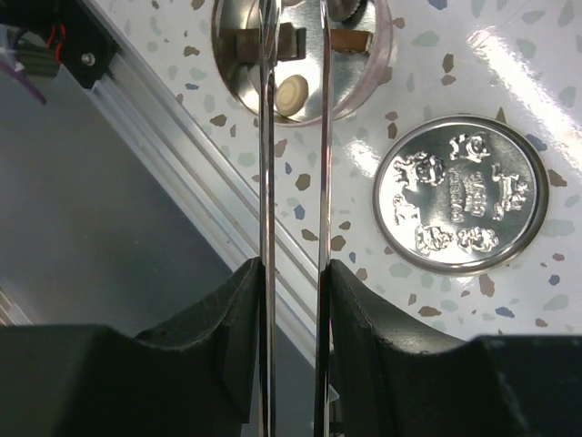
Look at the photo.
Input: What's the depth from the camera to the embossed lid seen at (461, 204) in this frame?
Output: 30.7cm.
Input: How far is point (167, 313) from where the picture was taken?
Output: 48.2cm.
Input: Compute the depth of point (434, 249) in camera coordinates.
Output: 32.4cm.
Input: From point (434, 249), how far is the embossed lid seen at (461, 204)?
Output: 4.7cm.
